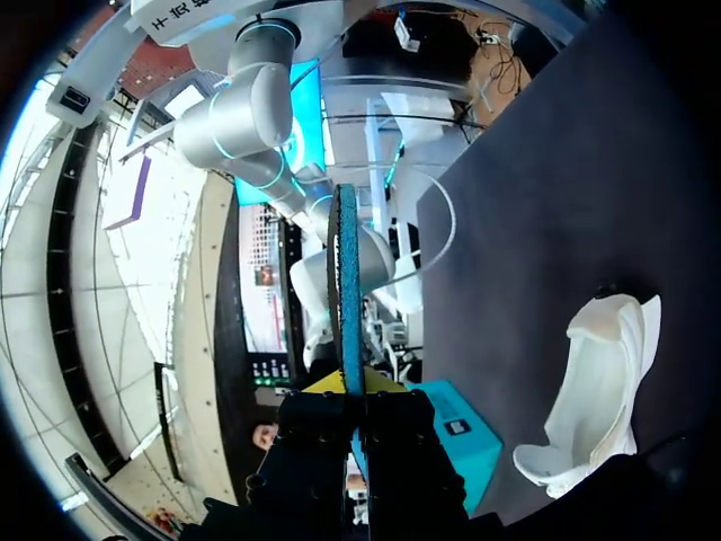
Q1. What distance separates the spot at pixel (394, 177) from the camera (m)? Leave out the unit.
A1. 4.353

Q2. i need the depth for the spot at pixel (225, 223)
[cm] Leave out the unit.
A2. 587.8

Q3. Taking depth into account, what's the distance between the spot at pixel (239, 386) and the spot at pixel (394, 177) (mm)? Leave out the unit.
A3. 6732

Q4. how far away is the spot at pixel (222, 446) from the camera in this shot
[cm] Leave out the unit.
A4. 433.8

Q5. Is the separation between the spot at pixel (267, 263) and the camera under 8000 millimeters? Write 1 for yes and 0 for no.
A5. 1

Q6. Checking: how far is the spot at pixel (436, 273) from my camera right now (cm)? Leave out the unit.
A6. 79.6

